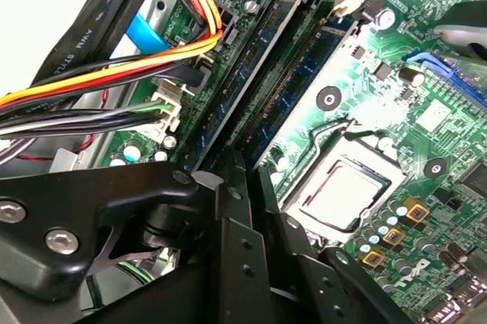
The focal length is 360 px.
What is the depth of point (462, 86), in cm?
15.7
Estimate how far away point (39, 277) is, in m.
0.068
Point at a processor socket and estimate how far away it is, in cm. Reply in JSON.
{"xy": [344, 188], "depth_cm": 18.6}
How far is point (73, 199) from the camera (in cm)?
8.5
